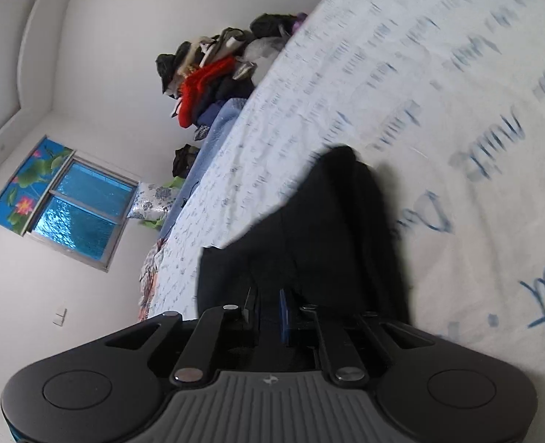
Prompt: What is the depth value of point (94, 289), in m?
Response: approximately 2.151 m

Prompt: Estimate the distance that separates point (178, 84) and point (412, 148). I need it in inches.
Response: approximately 96.2 in

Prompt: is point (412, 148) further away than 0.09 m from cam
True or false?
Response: true

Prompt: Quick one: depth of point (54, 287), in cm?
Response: approximately 193.0 cm

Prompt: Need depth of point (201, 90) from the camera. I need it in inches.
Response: approximately 73.9 in

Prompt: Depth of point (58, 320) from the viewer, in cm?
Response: approximately 181.5 cm

